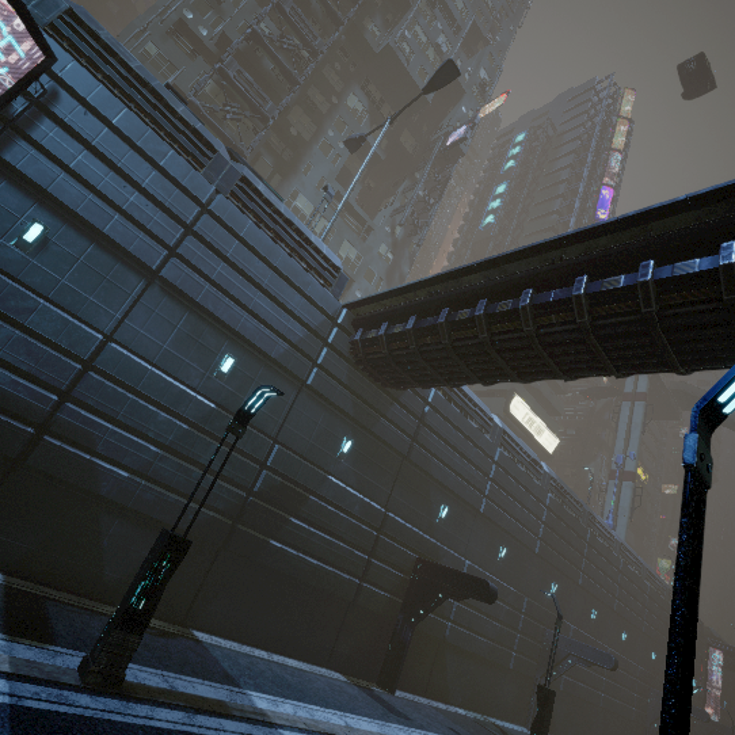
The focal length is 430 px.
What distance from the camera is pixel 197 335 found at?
43.5ft

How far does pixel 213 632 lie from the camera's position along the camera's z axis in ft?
42.7

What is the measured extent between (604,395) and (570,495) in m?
30.1

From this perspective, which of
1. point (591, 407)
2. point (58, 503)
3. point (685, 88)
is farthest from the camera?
point (591, 407)

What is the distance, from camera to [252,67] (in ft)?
98.8

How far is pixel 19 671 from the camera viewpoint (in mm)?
6061

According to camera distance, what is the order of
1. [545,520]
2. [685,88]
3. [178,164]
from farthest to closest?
1. [685,88]
2. [545,520]
3. [178,164]

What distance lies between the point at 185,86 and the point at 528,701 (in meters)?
40.8

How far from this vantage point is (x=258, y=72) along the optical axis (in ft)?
99.5

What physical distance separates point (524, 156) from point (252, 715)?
73511 mm

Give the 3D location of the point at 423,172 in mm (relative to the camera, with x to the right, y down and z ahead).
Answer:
(5017, -17715, 40267)

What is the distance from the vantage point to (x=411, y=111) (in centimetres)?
4169

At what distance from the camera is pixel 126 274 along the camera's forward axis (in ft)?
39.5

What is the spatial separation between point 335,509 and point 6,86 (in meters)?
15.6

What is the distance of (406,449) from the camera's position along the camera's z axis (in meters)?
18.7

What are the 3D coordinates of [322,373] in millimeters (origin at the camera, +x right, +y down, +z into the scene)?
(-1725, 240, 16039)

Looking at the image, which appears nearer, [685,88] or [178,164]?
[178,164]

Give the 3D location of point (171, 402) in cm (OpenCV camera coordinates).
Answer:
(-574, 102, 1236)

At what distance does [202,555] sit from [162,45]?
102ft

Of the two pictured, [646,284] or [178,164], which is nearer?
[646,284]

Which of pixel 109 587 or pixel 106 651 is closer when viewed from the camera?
pixel 106 651

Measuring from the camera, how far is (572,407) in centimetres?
6534

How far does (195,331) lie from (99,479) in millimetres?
4933
